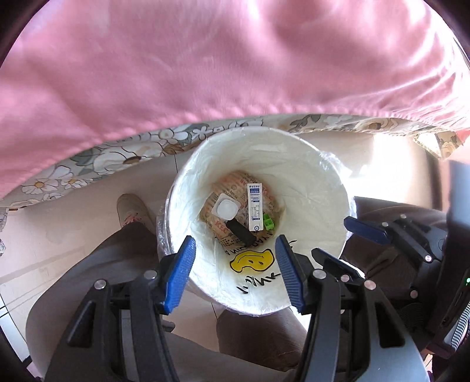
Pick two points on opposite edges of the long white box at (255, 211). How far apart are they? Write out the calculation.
Actual span ≈ 11.9 cm
Edge pixels: (254, 183), (256, 231)
Apparent span = √((256 - 254)² + (231 - 183)²) = 48 px
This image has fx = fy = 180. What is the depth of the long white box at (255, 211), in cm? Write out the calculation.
Depth = focal length × actual span / apparent span = 180 × 11.9 / 48 = 44.6 cm
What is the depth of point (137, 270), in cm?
21.7
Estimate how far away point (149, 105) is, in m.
0.075
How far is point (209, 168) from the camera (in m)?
0.294
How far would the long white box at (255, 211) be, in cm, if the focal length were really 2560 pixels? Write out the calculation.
Depth = focal length × actual span / apparent span = 2560 × 11.9 / 48 = 634.7 cm
